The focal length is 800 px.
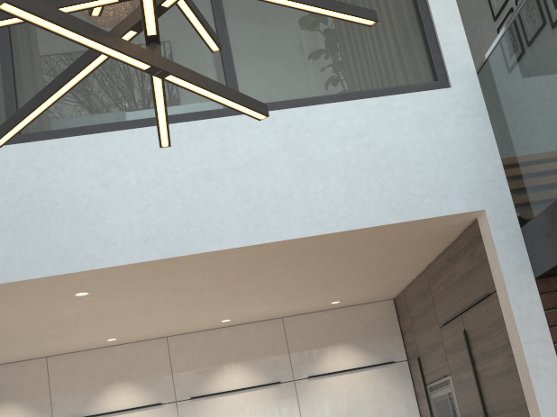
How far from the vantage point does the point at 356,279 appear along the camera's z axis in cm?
514

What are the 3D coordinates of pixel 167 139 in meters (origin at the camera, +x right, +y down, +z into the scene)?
(-0.23, -0.15, 1.68)

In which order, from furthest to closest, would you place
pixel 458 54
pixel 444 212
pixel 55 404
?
pixel 55 404
pixel 458 54
pixel 444 212

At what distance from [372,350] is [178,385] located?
4.74 feet

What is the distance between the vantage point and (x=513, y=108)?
406 cm

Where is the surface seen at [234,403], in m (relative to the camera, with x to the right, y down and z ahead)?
(-0.31, 1.39, 5.69)

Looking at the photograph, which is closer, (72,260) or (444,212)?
(72,260)

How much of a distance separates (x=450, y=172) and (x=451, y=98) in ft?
1.40

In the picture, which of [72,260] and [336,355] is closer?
[72,260]

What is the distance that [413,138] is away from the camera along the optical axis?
4183mm

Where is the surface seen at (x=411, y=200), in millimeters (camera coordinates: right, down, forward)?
(677, -41, 4065)

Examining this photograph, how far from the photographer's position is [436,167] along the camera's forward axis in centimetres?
414

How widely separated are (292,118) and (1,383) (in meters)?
3.00

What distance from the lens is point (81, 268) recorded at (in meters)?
3.81

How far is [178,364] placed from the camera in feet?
18.8

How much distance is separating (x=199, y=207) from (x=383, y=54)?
1.35m

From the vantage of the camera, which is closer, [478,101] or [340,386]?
[478,101]

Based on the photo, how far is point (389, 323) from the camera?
5978 mm

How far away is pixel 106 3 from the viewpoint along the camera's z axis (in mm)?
1361

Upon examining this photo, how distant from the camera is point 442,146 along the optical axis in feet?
13.7

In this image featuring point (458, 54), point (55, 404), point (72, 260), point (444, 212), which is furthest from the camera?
point (55, 404)

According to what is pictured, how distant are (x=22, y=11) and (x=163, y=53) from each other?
3.24 m

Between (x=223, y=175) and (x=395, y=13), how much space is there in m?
1.38
